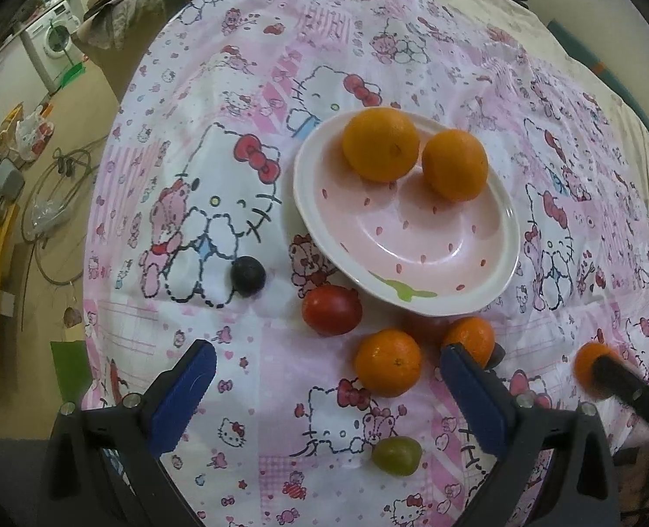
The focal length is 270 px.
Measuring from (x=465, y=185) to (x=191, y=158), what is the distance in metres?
0.22

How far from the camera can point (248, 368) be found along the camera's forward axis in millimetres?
150

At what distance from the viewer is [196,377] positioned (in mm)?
87

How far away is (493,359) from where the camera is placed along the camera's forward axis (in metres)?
0.16

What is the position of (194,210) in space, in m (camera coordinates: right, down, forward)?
(-0.087, -0.036, 0.163)

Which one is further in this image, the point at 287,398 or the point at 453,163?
the point at 453,163

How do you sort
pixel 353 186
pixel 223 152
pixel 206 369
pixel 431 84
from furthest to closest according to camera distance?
pixel 431 84, pixel 353 186, pixel 223 152, pixel 206 369

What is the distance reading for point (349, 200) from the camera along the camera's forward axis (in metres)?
0.21

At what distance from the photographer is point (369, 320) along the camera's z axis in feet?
0.57

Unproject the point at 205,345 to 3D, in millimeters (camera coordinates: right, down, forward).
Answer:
(-49, 34, 99)

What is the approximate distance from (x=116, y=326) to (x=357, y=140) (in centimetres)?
22.2

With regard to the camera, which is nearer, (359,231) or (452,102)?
(359,231)

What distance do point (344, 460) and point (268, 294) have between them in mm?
121

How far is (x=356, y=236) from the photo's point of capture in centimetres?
19.4

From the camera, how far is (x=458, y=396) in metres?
0.09

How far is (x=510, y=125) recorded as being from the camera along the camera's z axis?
26.9 cm

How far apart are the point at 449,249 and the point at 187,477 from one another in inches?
10.12

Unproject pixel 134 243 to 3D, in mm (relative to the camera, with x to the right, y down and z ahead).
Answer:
(-144, -16, 166)

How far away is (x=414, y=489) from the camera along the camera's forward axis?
0.13 m

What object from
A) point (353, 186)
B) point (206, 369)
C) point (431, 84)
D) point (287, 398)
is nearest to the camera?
point (206, 369)

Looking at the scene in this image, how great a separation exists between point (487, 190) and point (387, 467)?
0.24 m

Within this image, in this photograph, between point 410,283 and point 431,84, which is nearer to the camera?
point 410,283

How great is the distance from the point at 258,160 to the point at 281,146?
2.9cm
